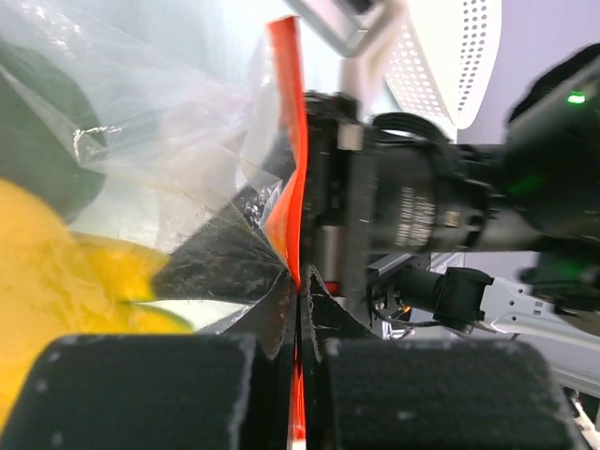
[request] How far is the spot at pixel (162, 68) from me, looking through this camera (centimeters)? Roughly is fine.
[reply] About 26cm.
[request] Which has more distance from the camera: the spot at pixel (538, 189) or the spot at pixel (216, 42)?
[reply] The spot at pixel (216, 42).
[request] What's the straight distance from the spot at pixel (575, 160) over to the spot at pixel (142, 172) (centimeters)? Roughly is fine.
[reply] About 25cm.
